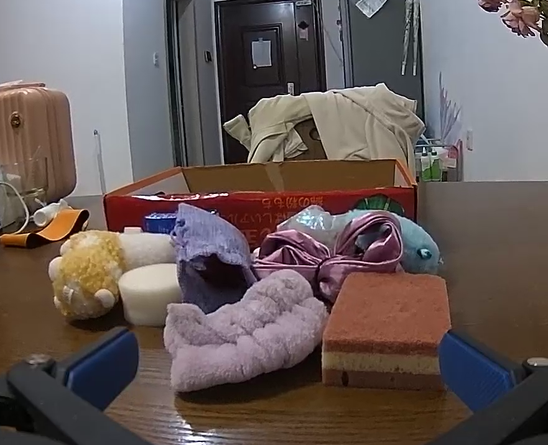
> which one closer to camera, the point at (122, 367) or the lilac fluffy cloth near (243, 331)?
the point at (122, 367)
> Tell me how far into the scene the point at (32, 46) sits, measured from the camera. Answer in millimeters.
2881 mm
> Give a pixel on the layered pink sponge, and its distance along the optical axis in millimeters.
(389, 328), 241 mm
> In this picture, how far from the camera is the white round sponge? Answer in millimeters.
327 mm
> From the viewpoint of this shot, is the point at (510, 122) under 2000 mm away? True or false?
true
